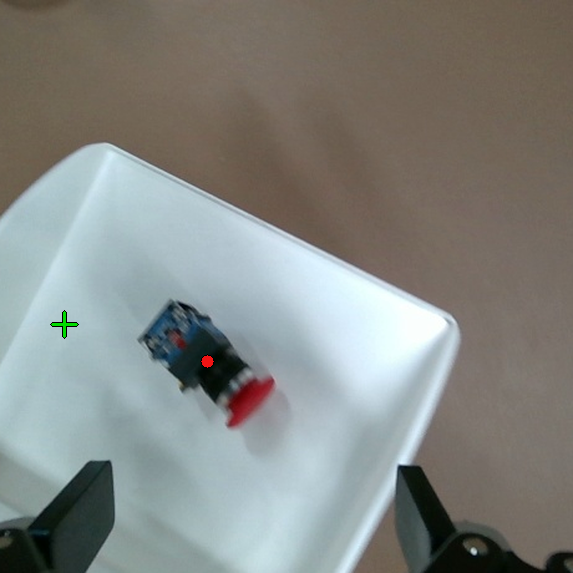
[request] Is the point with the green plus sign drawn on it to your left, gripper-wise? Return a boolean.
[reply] True
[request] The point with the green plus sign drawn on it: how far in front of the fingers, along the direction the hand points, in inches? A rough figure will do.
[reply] 7
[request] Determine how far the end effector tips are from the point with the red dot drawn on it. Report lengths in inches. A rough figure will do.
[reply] 5
